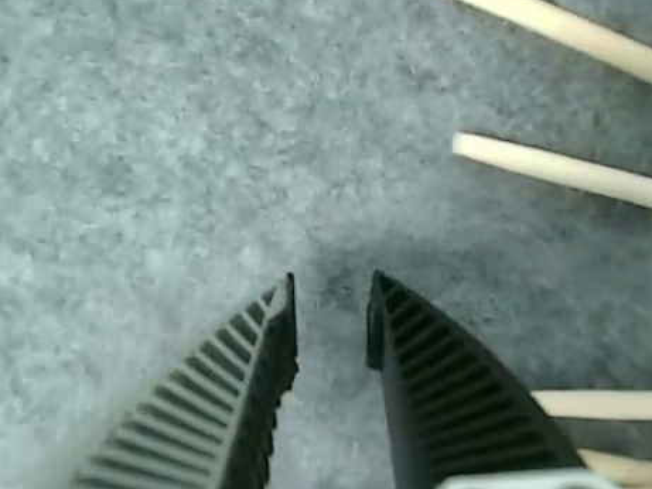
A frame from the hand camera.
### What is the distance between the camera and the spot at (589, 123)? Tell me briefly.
4.6 inches, roughly.

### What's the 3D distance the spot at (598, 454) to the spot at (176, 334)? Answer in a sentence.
They're about 3.4 inches apart.

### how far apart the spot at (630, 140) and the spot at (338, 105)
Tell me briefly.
2.1 inches

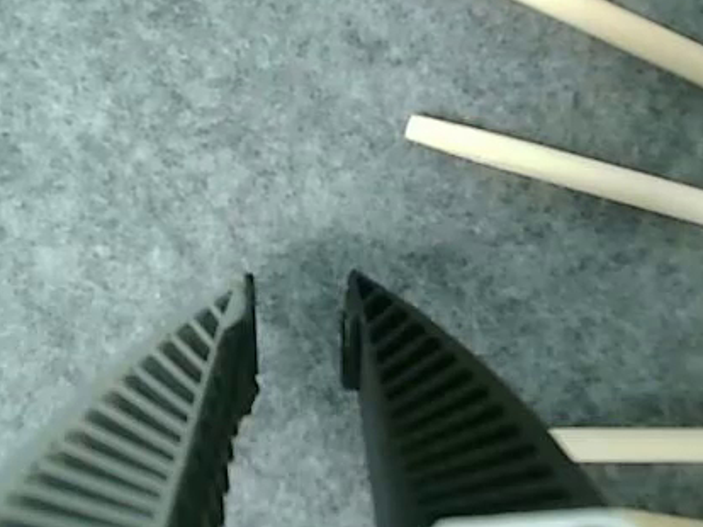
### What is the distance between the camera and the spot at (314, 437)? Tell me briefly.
5.1 inches, roughly.

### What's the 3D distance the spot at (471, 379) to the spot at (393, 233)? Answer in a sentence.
They're about 1.2 inches apart.

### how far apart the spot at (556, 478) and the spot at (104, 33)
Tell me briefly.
3.5 inches

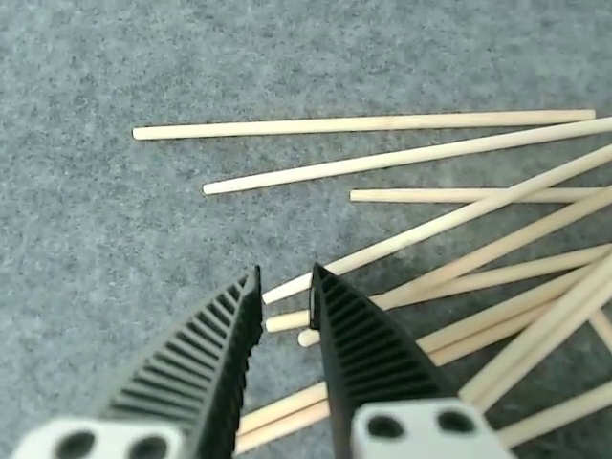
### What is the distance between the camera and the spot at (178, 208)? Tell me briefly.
6.9 inches, roughly.

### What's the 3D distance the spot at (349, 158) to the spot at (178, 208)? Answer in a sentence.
They're about 2.8 inches apart.

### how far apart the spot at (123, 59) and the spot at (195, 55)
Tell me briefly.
1.4 inches

